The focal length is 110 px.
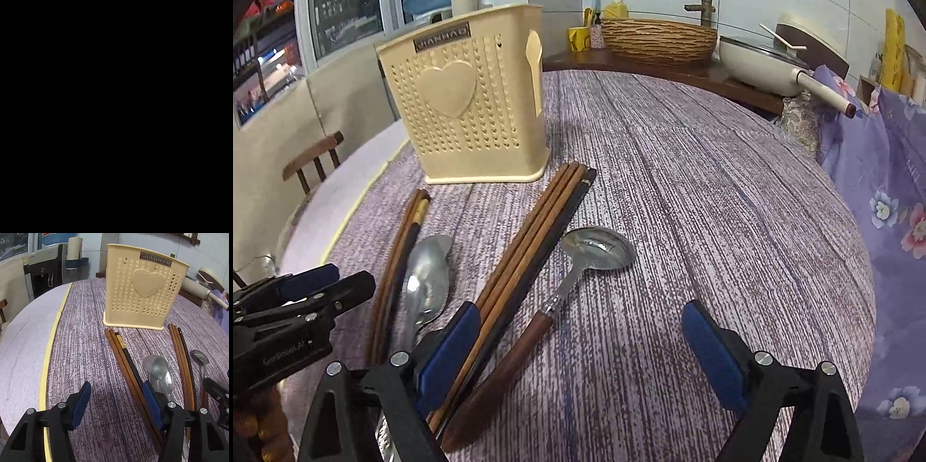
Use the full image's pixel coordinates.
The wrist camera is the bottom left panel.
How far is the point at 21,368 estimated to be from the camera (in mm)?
136

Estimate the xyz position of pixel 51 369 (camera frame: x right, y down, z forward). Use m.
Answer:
(-0.091, 0.031, 0.144)

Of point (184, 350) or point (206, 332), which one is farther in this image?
point (206, 332)

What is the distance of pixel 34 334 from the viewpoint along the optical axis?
0.629ft

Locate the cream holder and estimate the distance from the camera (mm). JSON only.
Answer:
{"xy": [142, 293], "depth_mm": 174}

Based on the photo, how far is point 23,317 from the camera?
0.233 meters

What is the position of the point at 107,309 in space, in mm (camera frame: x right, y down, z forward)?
(-12, -70, 201)

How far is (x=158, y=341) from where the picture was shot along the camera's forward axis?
0.209 metres

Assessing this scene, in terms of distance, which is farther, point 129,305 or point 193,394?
point 129,305

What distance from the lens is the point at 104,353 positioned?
17.6cm

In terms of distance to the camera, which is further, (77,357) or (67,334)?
(67,334)

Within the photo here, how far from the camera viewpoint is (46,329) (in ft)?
0.670

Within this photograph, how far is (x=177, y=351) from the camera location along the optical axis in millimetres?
190

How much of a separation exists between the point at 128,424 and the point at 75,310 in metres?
0.257

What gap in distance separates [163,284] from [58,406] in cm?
21.3

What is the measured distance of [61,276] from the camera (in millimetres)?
590

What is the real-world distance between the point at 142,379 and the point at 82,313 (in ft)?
0.638

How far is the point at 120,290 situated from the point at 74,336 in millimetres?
113
